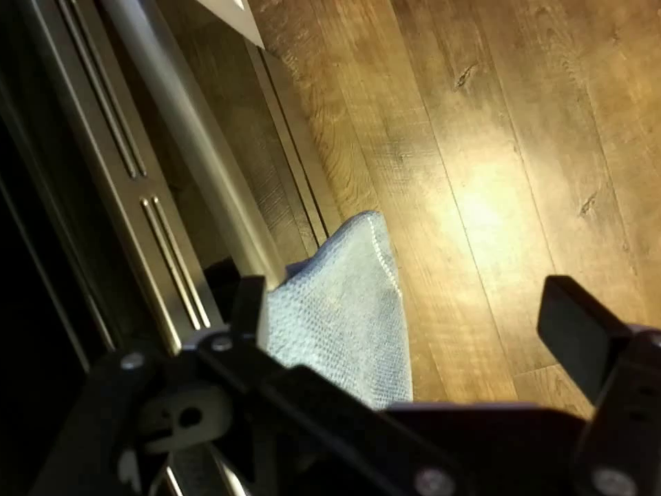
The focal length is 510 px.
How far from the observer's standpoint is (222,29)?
2.208 feet

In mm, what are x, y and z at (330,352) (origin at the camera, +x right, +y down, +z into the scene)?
(0, 63, 303)

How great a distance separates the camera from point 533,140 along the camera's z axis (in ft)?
3.56

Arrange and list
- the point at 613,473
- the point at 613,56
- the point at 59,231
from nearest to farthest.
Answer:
the point at 613,473, the point at 59,231, the point at 613,56

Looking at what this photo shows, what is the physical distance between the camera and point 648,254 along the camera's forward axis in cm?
111.1

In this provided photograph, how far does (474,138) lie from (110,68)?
91.5 cm

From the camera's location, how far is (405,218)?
1.15 m

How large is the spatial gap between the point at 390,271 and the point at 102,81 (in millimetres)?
415

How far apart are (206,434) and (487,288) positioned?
112.4 centimetres

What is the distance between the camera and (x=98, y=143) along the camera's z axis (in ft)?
0.87

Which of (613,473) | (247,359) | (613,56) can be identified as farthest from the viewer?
(613,56)

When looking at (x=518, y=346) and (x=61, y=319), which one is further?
(x=518, y=346)

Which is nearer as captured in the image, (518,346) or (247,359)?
(247,359)

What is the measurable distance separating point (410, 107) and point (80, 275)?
38.04 inches

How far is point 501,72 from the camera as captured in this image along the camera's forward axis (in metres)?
1.06

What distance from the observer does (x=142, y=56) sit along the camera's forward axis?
0.27m

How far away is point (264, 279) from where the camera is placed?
15.3cm

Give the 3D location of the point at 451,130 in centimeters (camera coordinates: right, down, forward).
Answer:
(25.8, -25.2, 109.5)

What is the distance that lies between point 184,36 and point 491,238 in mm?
832

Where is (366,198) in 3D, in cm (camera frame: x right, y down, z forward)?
(8.1, -11.2, 115.0)

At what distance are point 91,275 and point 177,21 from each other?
37.8cm

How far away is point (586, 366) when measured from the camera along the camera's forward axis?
0.14m

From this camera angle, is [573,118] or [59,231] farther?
[573,118]
